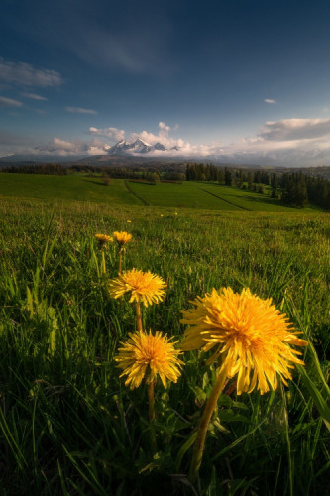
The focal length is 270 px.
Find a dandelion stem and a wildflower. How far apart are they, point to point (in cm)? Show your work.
Dandelion stem: pixel (205, 425), depth ≈ 12.1 cm
Wildflower: pixel (239, 347), depth ≈ 12.1 cm
Gap across the image ≈ 3.7 cm
Depth gap = 12.1 − 12.1 = 0.0 cm
Distance = √(gap across the image² + depth gap²) = √(3.7² + 0.0²) = 3.7 cm
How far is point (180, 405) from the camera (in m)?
0.12
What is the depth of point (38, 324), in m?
0.13
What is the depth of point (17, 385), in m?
0.12
